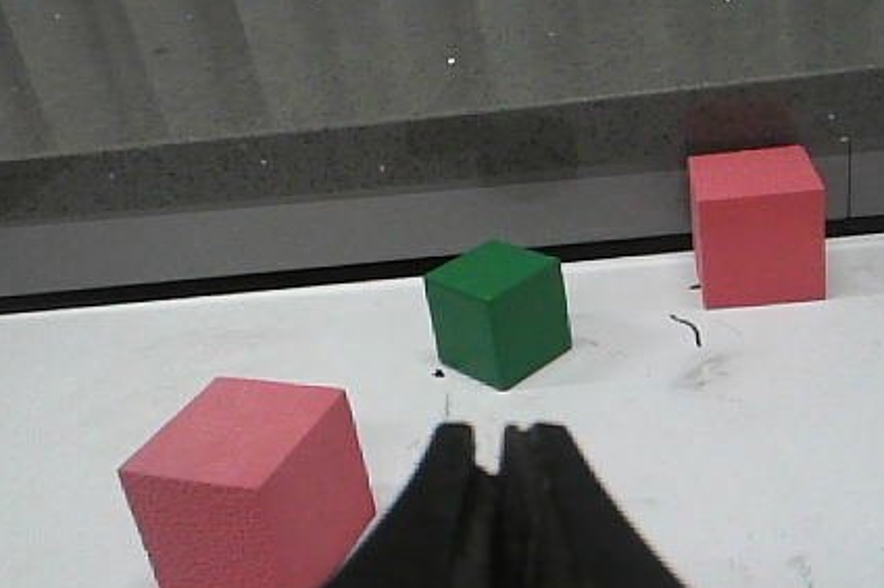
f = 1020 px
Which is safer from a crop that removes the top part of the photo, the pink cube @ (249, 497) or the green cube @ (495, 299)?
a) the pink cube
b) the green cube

a)

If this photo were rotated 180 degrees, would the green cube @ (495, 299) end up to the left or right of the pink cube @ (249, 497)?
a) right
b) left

b)

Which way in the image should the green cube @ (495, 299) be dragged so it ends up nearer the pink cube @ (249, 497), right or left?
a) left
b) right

a)

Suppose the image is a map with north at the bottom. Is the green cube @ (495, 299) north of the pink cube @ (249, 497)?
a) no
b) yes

a)

